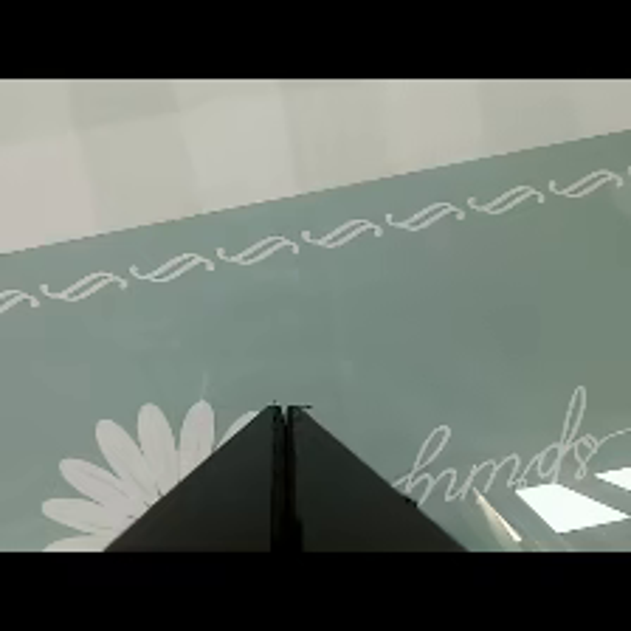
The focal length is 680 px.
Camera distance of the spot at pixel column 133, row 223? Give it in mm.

268 mm

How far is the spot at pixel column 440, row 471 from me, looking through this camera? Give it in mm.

308 mm

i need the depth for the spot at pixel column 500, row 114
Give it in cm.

27.9 cm

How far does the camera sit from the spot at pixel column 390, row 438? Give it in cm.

30.2 cm

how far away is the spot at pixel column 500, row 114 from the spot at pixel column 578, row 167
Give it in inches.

1.7 in

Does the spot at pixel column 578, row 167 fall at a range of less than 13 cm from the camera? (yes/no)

No

